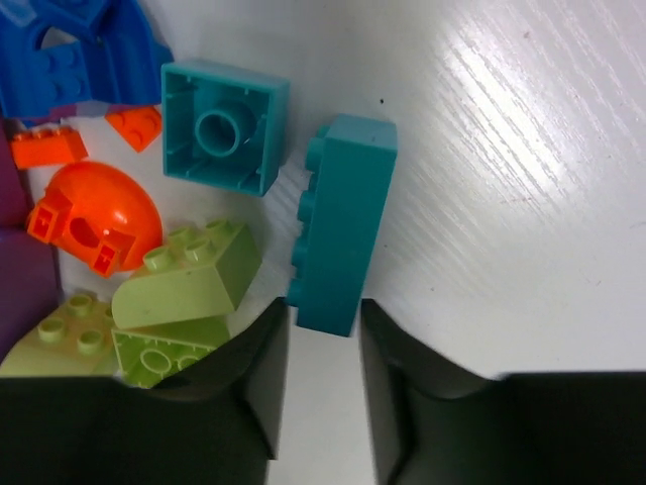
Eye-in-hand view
the teal lego @ (353,152) grasp width (centimeters) = 2.4
true length of the teal lego @ (353,152) (centimeters) = 6.9
the teal lego @ (353,152) camera distance (centimeters) = 10.5
